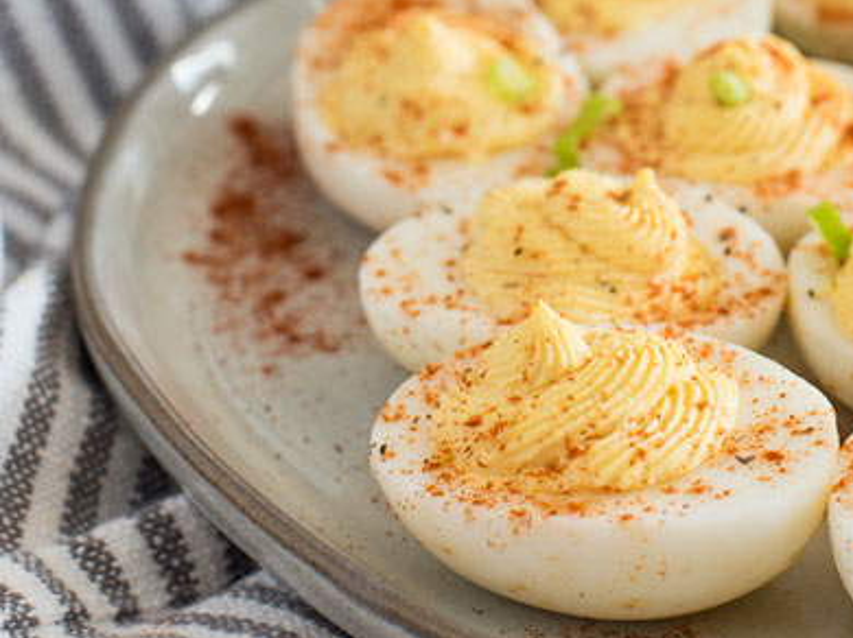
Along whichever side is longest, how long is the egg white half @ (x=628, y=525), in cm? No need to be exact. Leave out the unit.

5

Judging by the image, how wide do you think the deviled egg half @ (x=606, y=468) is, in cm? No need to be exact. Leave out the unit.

4

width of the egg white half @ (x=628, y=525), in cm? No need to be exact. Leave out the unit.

3

